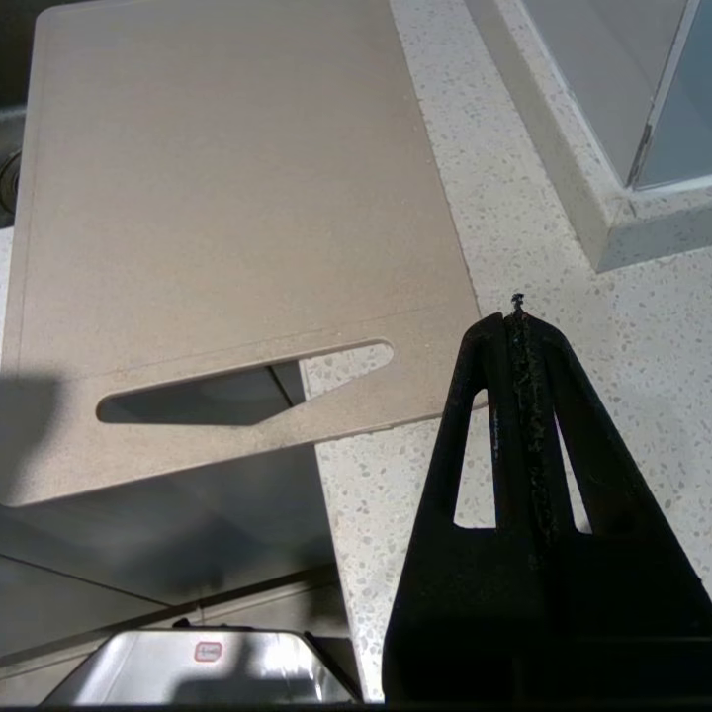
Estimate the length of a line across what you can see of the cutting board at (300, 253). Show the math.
Physical size ≈ 24.5 cm
Endpoints: (12, 253), (461, 253)
Size in pixels = 461 - 12 = 449 px
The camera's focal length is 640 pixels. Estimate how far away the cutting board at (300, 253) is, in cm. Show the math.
Distance = focal length · physical size / size in pixels = 640 · 24.5 / 449 = 34.9 cm
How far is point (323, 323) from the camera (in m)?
0.331
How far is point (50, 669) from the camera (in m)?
0.960
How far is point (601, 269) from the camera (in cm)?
34.6
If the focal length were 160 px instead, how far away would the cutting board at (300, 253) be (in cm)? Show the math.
Distance = focal length · physical size / size in pixels = 160 · 24.5 / 449 = 8.7 cm
